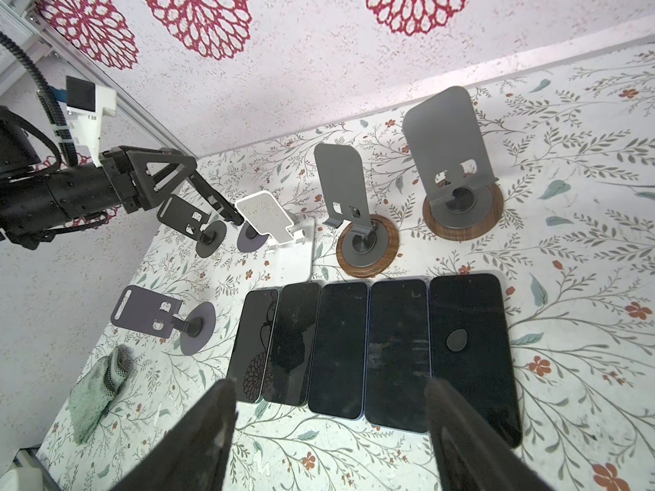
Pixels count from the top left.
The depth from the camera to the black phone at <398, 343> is 0.305 m.
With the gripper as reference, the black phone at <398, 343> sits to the right.
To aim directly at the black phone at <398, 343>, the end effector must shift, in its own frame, down.
